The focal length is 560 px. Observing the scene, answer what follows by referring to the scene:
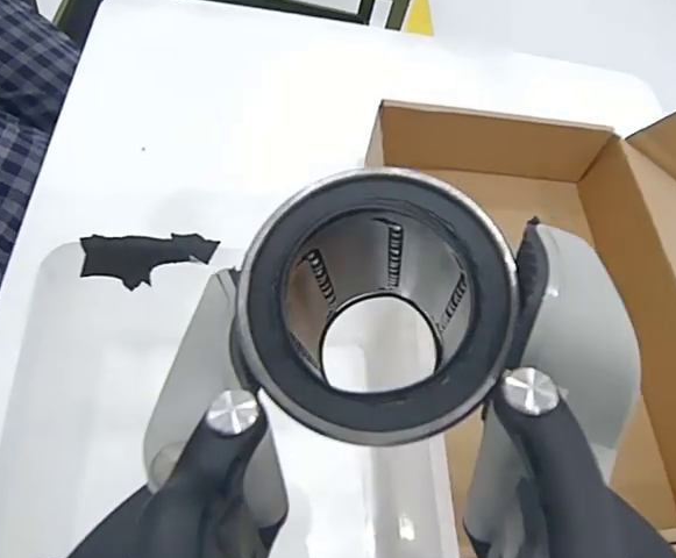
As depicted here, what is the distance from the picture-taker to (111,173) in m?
0.434

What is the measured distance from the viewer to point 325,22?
55.7 centimetres

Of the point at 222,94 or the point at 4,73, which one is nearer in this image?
the point at 222,94

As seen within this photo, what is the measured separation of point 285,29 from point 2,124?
0.876 feet

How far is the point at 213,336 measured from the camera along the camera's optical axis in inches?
4.20

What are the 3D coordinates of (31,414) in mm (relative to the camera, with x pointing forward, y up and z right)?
(288, -66, -151)

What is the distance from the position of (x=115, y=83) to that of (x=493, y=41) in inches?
53.74

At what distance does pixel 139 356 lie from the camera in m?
0.365

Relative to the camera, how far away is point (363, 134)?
0.493 m

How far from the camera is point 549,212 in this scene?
1.546ft

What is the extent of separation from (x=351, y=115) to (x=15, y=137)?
0.963ft

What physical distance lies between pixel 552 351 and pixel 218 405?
58 mm

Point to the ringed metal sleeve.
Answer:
(374, 412)

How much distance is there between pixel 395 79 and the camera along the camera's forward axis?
1.747ft

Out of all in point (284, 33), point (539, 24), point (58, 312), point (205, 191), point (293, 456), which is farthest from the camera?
point (539, 24)

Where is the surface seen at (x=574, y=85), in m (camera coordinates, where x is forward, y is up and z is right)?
(0.567, 0.210, 0.250)

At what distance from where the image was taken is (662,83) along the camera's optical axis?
1.587 metres

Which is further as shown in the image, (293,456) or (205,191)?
(205,191)
